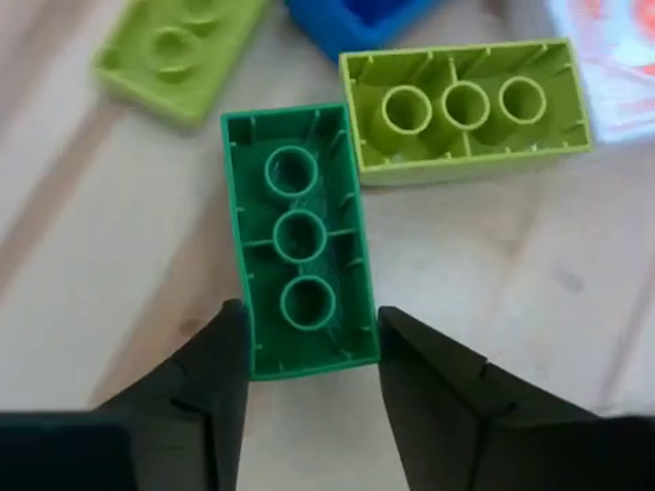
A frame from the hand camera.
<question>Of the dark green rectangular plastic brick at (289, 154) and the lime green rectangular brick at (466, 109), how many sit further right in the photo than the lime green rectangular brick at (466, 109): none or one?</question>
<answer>None</answer>
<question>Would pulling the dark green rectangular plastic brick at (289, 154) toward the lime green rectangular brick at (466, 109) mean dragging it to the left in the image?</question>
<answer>No</answer>
